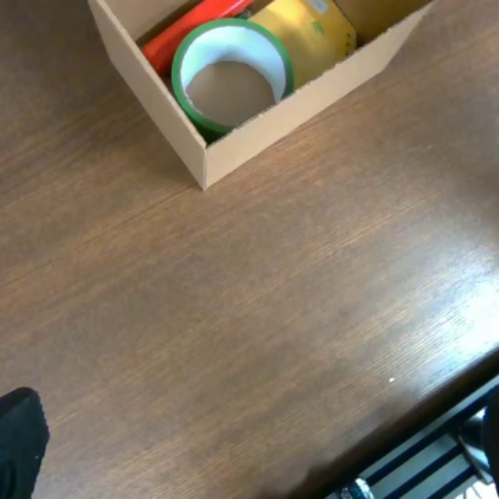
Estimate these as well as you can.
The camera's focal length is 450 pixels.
[request] Where does the green tape roll located at x=236, y=40 sit laterally compared with the fingertips?
[A] 2.7 cm right
[B] 2.7 cm left
[reply] B
[request] how far left-right is the red marker located at x=160, y=47 relative to the hand
[A] 8.4 cm left
[B] 8.4 cm right
[reply] A
[request] Teleop check: in the wrist view, should I jog up or down to line up with the red marker located at x=160, y=47, and how far?
[A] 6.1 cm down
[B] 6.1 cm up
[reply] B
[request] How far must the jaws travel forward to reach the level of the green tape roll located at x=236, y=40?
[A] 62.1 cm
[B] 8.1 cm
[C] 31.5 cm
[D] 16.0 cm
[reply] C
